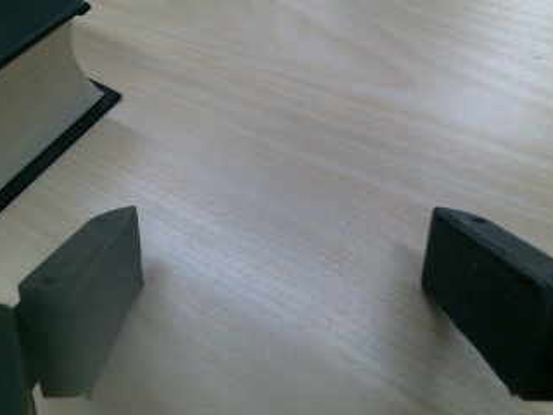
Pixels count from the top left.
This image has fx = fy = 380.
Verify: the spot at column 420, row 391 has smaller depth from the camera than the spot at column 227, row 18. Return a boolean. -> True
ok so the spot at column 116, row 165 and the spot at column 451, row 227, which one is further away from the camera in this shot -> spot at column 116, row 165
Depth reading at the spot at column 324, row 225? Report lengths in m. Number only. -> 0.112
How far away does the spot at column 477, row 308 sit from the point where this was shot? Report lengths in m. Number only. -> 0.077
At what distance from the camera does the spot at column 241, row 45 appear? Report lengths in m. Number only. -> 0.149
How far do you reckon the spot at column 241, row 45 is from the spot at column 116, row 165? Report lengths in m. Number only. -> 0.070
